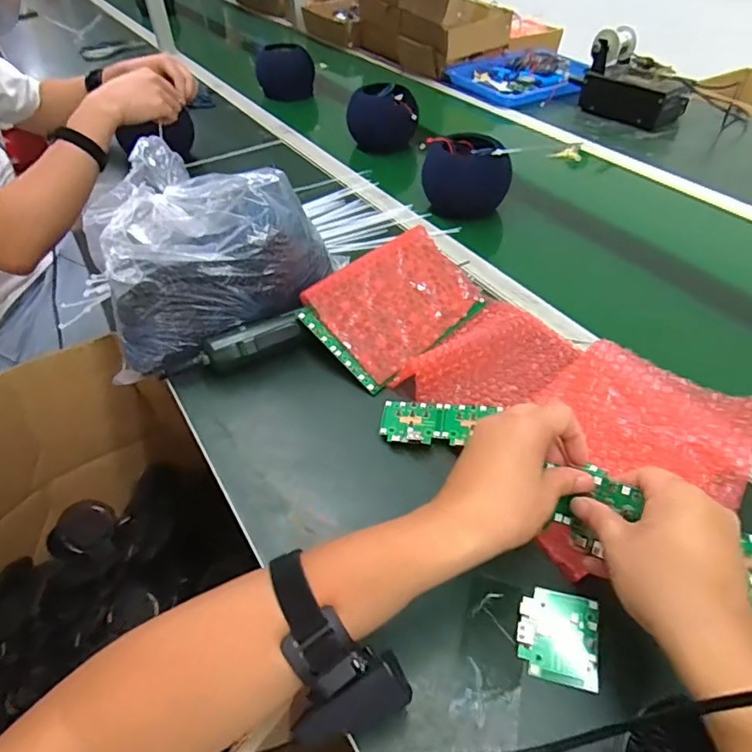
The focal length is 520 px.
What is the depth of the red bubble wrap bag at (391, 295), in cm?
60.8
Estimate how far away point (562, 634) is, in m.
0.369
